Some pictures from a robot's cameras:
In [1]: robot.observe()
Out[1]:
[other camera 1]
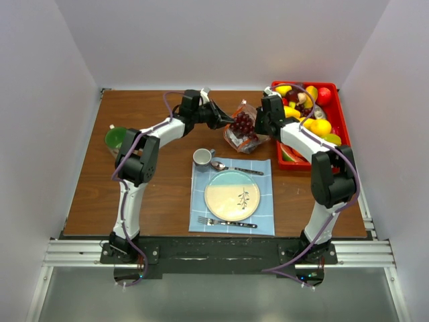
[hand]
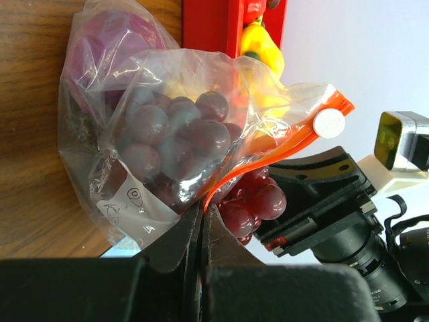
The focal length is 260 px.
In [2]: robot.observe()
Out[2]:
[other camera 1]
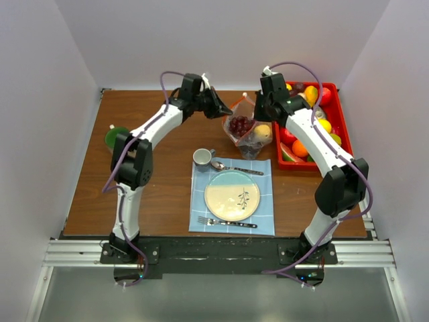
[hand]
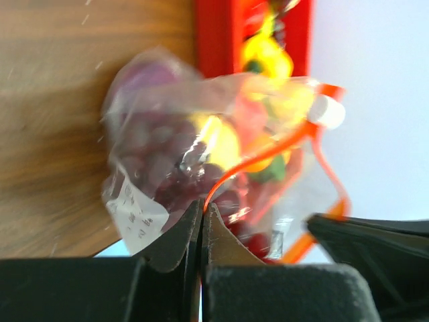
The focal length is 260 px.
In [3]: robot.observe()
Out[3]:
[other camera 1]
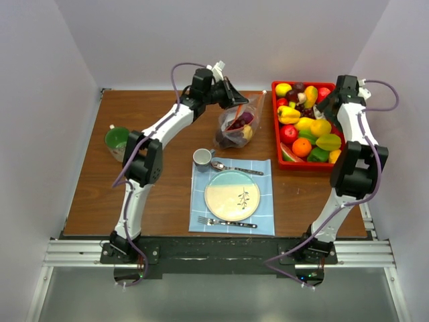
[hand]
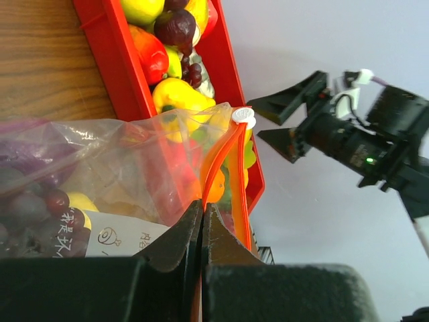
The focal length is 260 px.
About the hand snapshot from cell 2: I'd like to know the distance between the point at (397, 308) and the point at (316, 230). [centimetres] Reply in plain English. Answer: Roughly 7.3 cm.
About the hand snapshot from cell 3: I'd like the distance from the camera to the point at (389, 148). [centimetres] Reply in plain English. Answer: About 33.6 cm from the camera.
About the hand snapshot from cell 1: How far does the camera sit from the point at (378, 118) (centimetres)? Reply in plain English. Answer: 57.7 cm or so.
